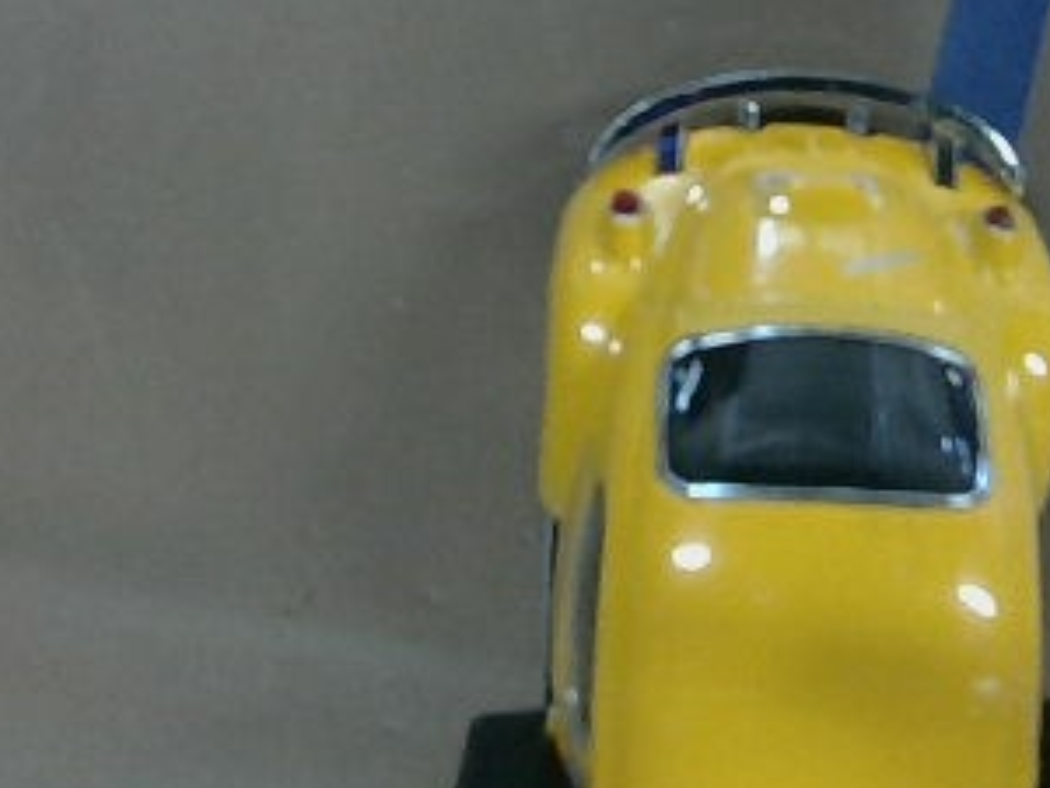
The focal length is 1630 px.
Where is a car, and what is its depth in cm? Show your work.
Pixel: (806, 348)
Opposite edges: (551, 558), (1037, 574)
Apparent size = sqrt((1037 - 551)**2 + (574 - 558)**2) = 486 px
Real size ~ 4.3 cm
Depth = focal length * real size / apparent size = 1630 * 4.3 / 486 = 14.4 cm
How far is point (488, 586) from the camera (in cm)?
17.1
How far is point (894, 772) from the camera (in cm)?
12.9
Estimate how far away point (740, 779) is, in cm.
12.9
